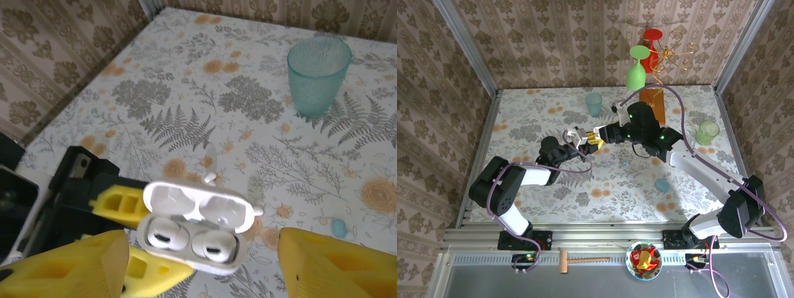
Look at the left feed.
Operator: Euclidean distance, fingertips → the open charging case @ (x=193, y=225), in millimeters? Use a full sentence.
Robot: The Euclidean distance from the gripper fingertips to the open charging case @ (x=193, y=225) is 37mm.
